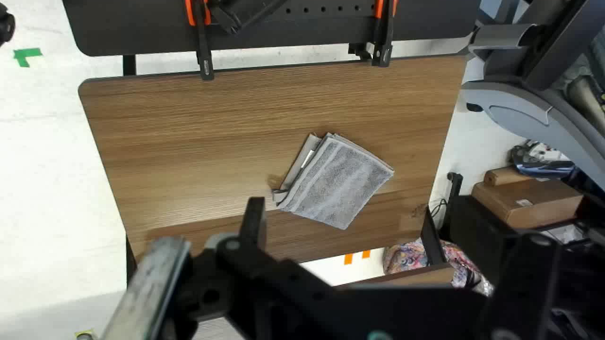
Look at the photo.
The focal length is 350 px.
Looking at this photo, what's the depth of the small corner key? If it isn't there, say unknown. unknown
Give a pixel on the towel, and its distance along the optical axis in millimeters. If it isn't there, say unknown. (338, 182), 703mm
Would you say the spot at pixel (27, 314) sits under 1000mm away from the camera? No
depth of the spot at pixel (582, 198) ~1365mm
